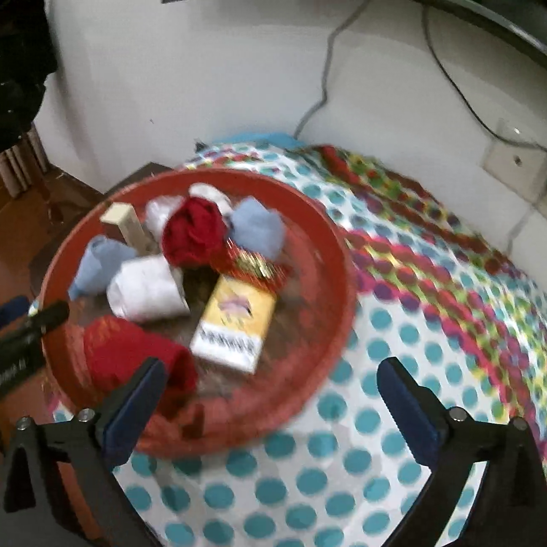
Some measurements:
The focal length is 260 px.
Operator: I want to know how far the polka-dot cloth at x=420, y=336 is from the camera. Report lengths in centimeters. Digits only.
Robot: 23.1
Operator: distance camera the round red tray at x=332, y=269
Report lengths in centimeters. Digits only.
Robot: 25.5
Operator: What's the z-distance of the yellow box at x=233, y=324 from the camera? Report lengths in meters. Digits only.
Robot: 0.199
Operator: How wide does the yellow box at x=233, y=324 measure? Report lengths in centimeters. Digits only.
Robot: 5.4
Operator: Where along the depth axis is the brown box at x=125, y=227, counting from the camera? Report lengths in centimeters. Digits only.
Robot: 23.1
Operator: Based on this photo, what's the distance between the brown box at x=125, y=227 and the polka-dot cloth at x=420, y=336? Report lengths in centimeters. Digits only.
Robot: 32.2
